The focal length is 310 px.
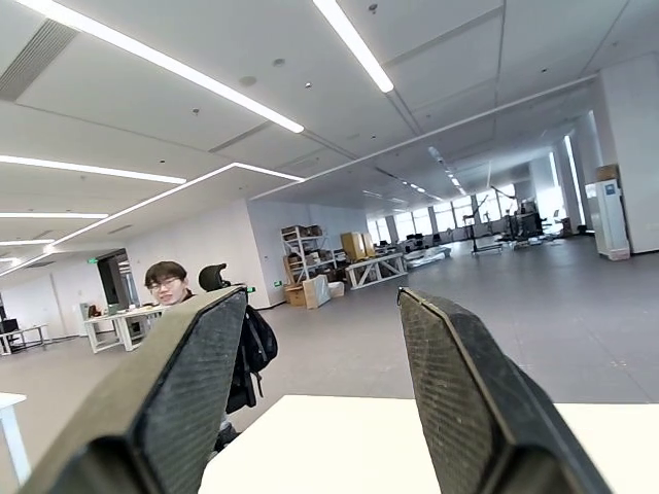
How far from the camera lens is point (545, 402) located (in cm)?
6.3

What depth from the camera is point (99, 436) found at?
0.054 metres

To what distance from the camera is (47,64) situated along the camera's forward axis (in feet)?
7.235

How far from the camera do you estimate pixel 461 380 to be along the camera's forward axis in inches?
2.51

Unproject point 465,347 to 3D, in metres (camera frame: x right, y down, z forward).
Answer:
(0.028, 0.016, 0.065)

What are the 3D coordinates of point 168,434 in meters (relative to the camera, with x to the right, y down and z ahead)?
(-0.032, 0.033, 0.063)

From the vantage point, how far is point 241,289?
0.336 feet

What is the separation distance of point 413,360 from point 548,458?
3.9cm

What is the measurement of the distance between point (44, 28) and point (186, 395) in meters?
3.024

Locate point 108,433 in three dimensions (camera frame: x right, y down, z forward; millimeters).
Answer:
(-38, 29, 54)

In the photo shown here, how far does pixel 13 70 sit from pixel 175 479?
3.373m

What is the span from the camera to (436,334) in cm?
7.4

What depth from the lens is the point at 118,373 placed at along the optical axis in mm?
64

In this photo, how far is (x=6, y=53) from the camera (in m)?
2.001

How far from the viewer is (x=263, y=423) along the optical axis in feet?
1.964

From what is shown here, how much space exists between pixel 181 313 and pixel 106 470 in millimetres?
32
